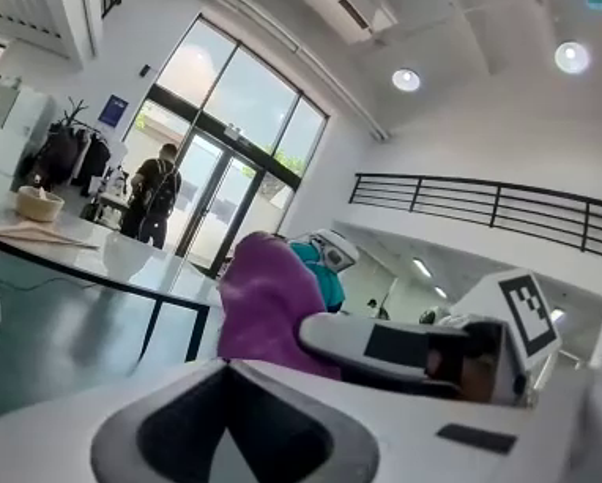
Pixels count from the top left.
### Kindly provide the distance between the spot at 11,120 and the spot at 152,235. Give it in metres. A rough figure will do. Answer in a sentence.
My estimate is 2.6 m.

### Work out how far the spot at 315,49 is from the camera's viewpoint. Give it in metres. A rough figure will do. Tell me briefly.
Roughly 4.3 m from the viewpoint.

### Tell me the distance from the viewpoint to the spot at 43,54. Give it in metres. A rough figure will do. Answer in a sentence.
It's roughly 1.6 m from the lens.

### Distance from camera to the spot at 152,235: does it exceed 4.8 m? (Y/N)
N

### Which is further into the scene, the spot at 11,120 or the spot at 322,51? Answer in a sentence.
I'd go with the spot at 322,51.

### Length of the straight line joining the spot at 221,261 and the spot at 43,54 in metres? A rough figure will do. Tell me briefly.
Looks like 4.7 m.

### From this vantage point, how far off is the spot at 416,166 in metres? A rough figure will do. Answer in a sentence.
It's about 5.1 m away.

